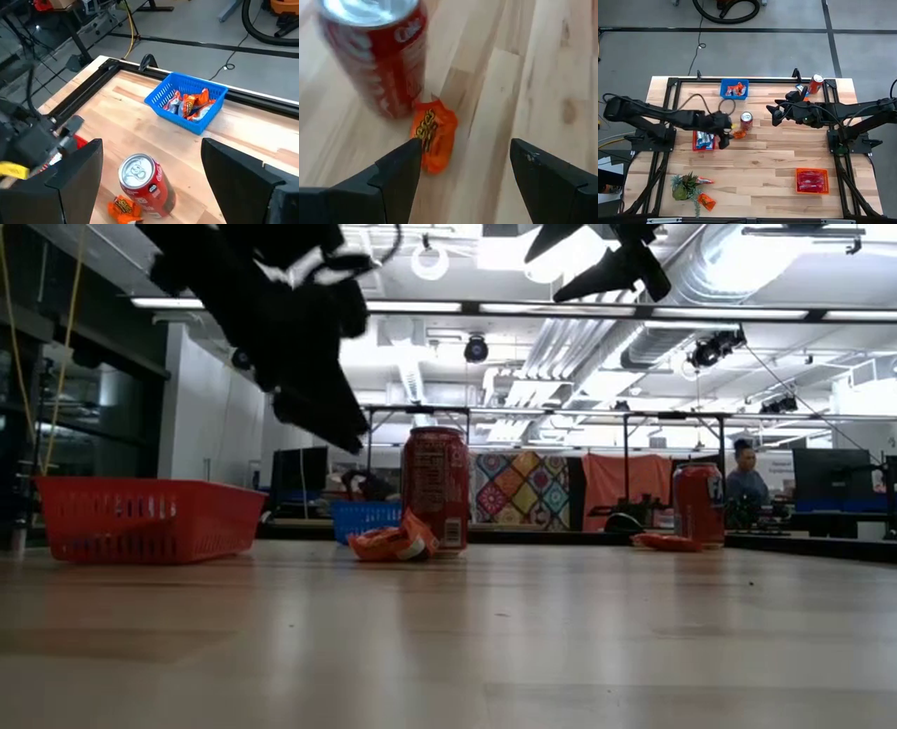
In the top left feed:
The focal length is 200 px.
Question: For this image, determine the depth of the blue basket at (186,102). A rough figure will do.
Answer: About 18 inches.

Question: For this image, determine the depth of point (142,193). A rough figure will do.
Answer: About 11 inches.

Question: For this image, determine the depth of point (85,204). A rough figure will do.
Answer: About 3 inches.

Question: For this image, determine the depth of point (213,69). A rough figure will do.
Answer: About 74 inches.

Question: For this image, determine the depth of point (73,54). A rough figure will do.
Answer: About 122 inches.

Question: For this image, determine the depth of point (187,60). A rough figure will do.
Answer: About 83 inches.

